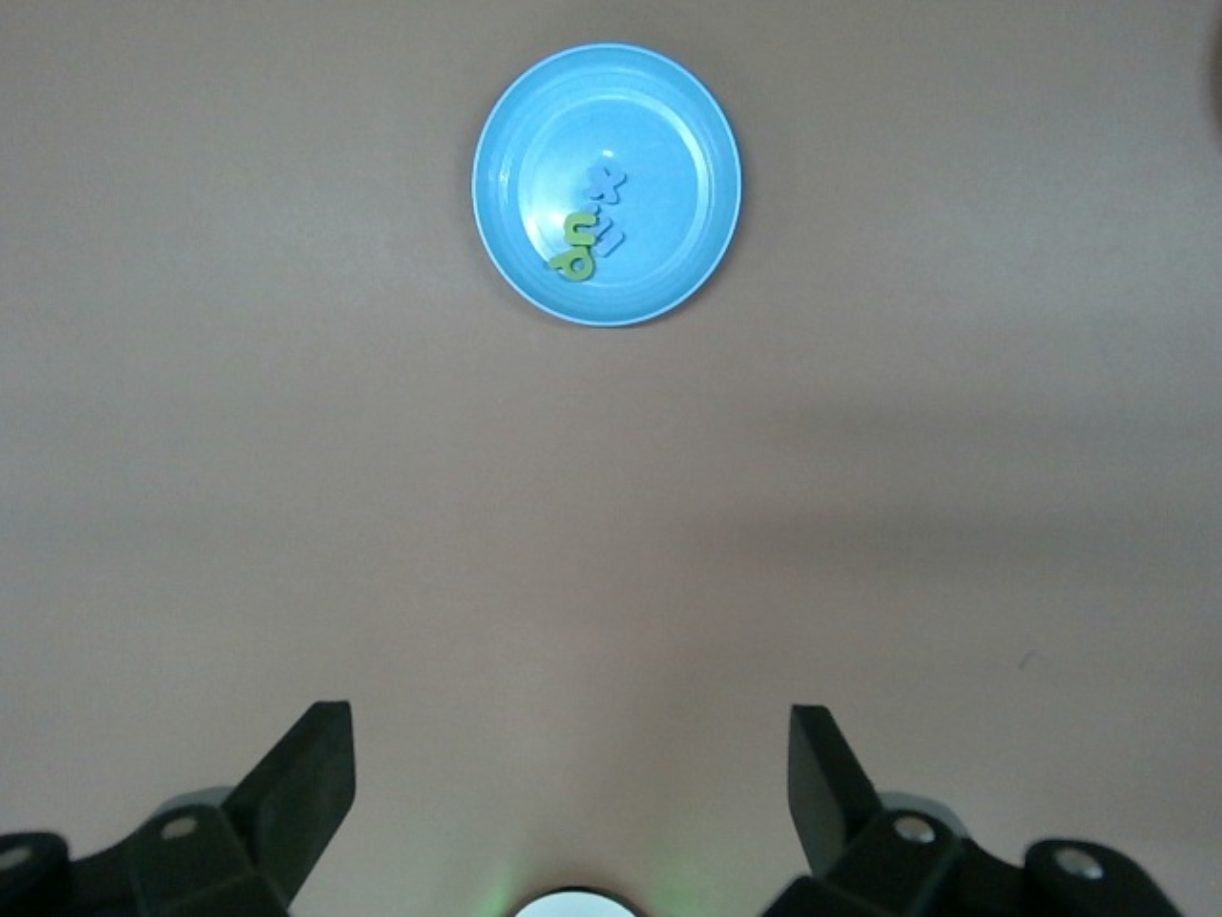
[request] How wide is the blue plate from the gripper's point of view, in inches?
[reply] 7.9
[request] What's the range from the camera to the blue plate, in inches?
[reply] 21.7
